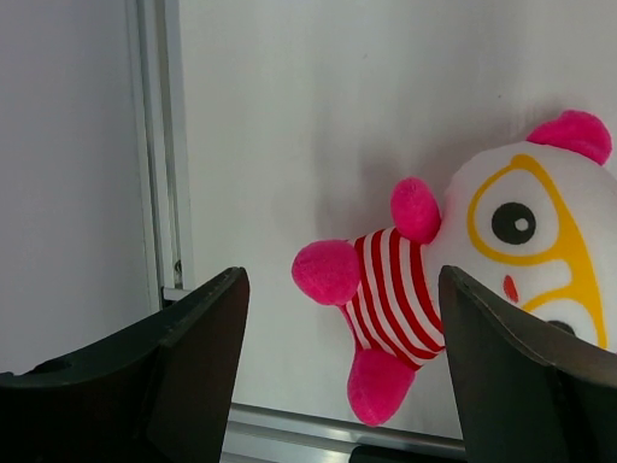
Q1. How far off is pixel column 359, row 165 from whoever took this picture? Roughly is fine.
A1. 0.31 m

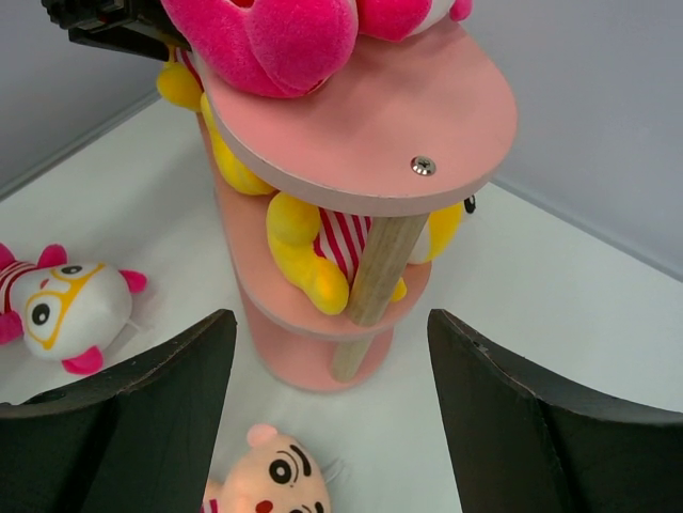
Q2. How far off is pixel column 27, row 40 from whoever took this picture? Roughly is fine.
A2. 0.58 m

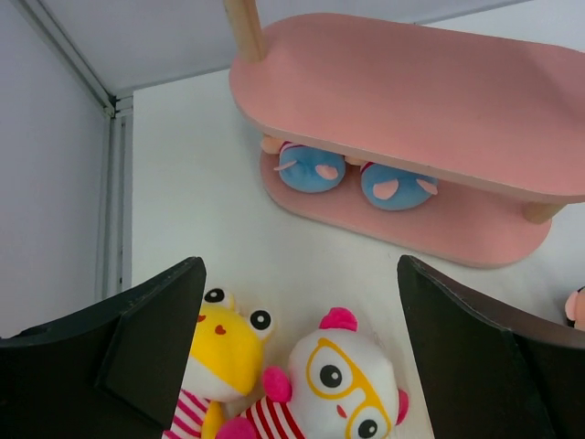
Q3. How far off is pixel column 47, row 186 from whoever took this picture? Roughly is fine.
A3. 0.49 m

